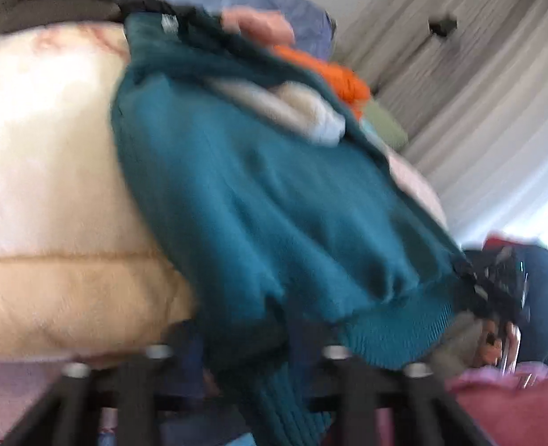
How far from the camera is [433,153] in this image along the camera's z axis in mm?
1230

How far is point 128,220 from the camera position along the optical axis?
133 millimetres

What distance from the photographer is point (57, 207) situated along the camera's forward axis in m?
0.109

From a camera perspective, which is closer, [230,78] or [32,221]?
[32,221]

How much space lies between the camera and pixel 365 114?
1274 mm

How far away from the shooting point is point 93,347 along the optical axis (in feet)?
0.283

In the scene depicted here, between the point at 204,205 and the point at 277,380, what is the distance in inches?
3.42

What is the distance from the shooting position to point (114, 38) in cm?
27.8

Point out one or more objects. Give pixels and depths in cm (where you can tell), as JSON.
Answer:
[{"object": "cream quilt", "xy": [1, 171]}, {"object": "hem", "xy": [281, 411]}, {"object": "teal knitted sweater", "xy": [268, 198]}, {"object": "orange garment", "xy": [326, 69], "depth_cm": 60.8}]

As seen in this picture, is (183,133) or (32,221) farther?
(183,133)

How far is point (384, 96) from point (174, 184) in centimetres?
162.2

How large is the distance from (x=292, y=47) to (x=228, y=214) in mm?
1360

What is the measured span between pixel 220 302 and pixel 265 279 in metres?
0.023

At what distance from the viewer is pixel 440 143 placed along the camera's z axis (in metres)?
1.193

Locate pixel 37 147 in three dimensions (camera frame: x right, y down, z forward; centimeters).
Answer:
(-14.7, -5.1, 11.9)

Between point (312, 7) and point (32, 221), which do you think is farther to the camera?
point (312, 7)

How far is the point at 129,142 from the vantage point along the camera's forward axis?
145mm

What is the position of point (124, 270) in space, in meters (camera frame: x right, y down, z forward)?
(-0.071, 0.022, 0.114)
